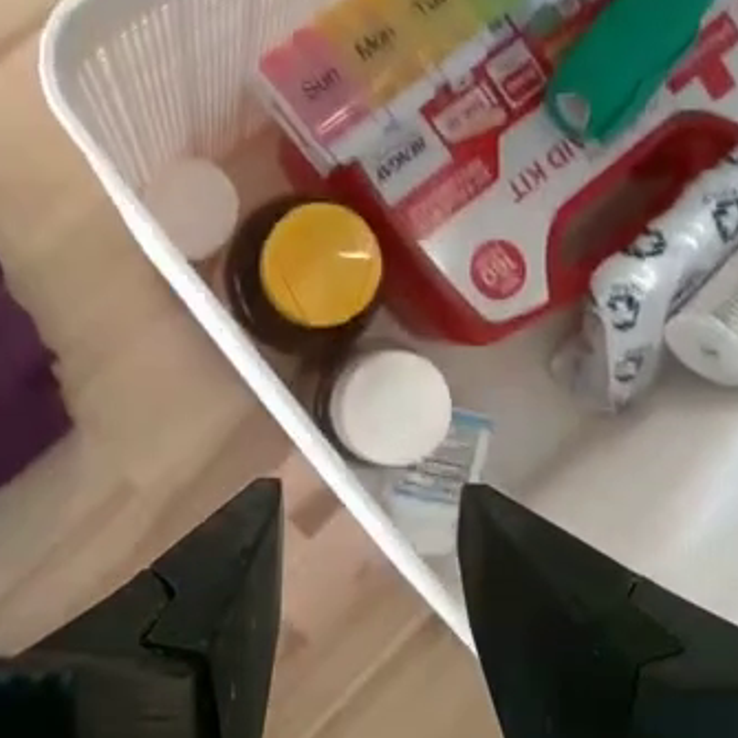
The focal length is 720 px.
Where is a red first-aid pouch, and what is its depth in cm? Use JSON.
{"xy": [498, 203], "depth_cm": 35.2}
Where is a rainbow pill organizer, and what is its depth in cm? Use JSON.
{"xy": [402, 84], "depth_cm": 31.6}
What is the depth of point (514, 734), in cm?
8.5
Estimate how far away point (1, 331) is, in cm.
34.9
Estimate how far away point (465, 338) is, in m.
0.36
